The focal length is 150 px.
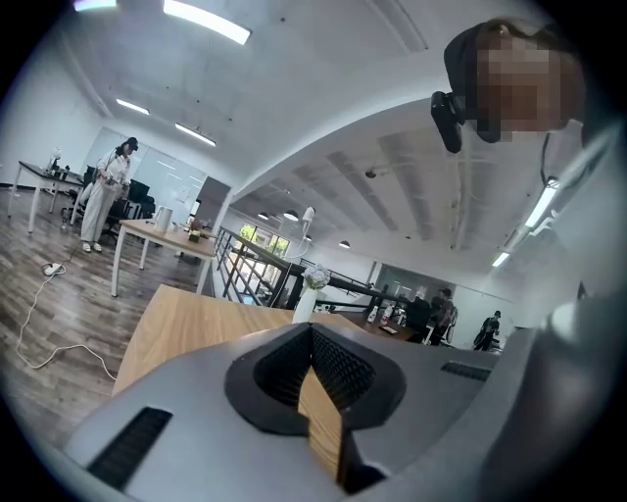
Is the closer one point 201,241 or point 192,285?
point 201,241

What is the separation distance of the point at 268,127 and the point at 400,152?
295.8 centimetres

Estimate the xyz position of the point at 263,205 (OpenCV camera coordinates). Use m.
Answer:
(-2.034, -1.962, 6.012)

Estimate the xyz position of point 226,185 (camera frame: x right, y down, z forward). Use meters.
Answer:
(-2.747, -2.149, 4.245)

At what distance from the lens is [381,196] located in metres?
3.871

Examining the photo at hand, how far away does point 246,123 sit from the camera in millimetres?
2866

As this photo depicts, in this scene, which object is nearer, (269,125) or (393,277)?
(269,125)

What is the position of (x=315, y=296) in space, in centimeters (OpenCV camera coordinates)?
(2.4, 20.6, 65.1)

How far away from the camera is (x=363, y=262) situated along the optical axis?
220.27 inches

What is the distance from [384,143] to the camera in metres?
2.248

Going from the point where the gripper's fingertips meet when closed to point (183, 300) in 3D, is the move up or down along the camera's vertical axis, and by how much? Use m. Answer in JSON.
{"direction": "down", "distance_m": 0.136}

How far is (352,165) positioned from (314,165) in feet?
3.488

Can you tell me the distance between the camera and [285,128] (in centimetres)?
271.8

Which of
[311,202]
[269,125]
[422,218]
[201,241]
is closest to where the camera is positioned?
[201,241]

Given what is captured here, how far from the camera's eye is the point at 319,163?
3.596m

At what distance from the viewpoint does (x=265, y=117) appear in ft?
8.424

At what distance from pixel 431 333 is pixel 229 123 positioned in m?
7.083

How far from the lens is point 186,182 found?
10.942ft

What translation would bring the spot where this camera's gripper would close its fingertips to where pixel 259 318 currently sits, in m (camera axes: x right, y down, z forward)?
(-0.239, 0.248, 0.503)

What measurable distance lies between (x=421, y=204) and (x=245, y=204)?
612.0 centimetres

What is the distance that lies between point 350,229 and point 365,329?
5736mm

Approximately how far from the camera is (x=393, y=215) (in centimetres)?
447.2

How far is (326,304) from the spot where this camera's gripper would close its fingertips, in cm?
123.5

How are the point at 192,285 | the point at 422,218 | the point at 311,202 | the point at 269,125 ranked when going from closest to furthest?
the point at 192,285
the point at 269,125
the point at 422,218
the point at 311,202

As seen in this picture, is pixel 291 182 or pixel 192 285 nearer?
pixel 192 285

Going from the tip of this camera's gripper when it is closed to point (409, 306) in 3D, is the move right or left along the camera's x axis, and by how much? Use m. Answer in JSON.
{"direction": "right", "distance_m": 1.565}

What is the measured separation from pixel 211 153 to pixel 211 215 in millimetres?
1961
